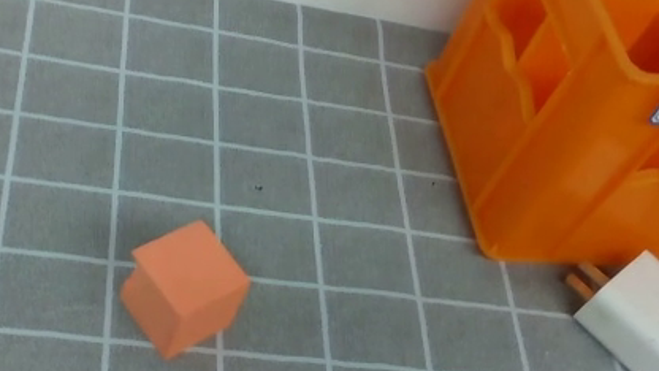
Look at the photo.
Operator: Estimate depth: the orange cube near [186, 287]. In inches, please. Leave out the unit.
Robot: 15
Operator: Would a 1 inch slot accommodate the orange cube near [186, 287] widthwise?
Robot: No
